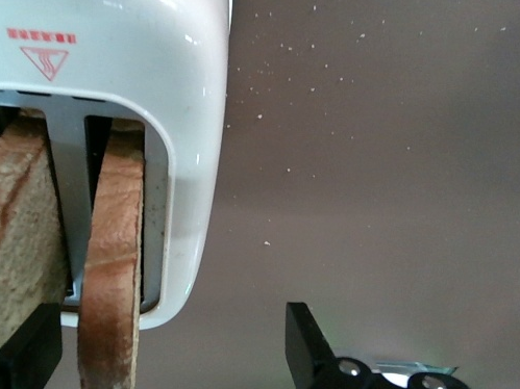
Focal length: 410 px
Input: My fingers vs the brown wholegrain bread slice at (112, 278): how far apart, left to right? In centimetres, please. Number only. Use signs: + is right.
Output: -2.1
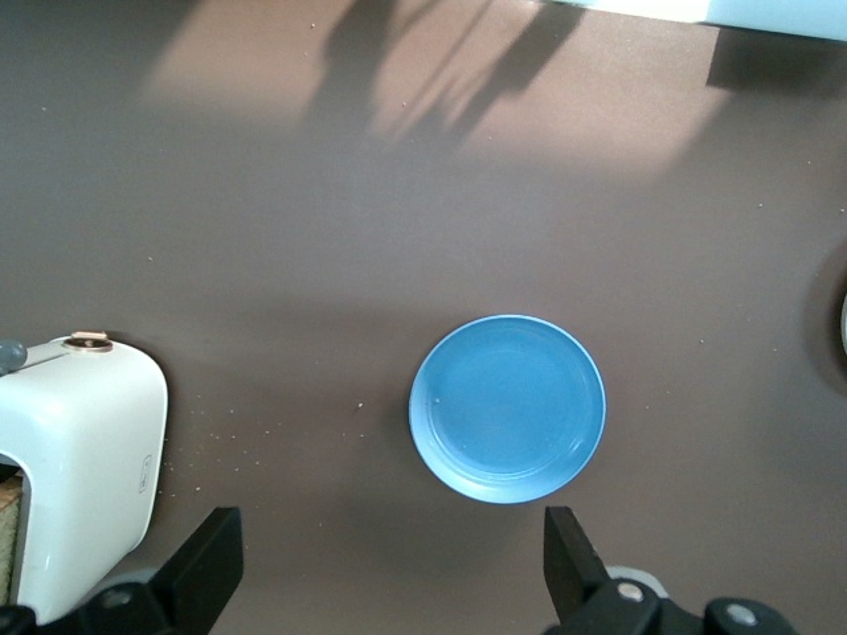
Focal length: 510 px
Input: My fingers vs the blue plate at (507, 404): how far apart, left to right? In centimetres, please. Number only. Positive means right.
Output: 9.2
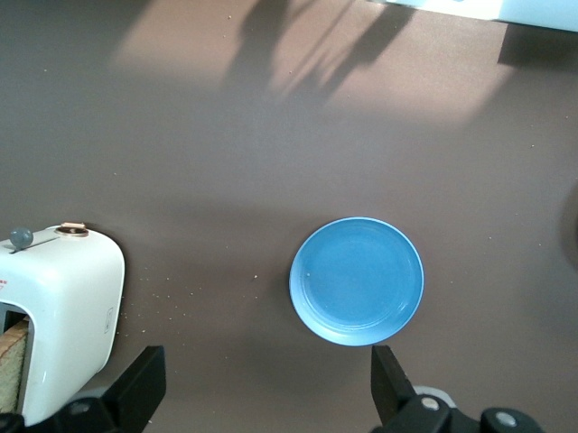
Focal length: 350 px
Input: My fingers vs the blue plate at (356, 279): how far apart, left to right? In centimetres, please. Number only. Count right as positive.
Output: 10.8
